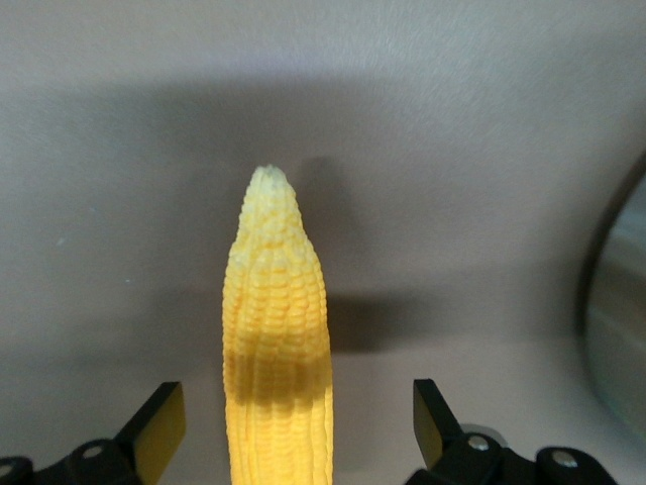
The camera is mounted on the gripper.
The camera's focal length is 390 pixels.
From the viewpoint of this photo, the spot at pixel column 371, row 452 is 0.219 m away.
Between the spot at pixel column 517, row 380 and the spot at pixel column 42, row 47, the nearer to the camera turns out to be the spot at pixel column 42, row 47.
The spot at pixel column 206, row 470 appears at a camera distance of 0.226 m.
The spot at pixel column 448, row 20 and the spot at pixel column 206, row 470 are 0.256 m apart.
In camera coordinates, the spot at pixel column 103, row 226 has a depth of 0.171 m.
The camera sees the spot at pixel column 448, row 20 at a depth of 0.140 m.
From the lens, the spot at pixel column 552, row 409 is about 0.206 m away.
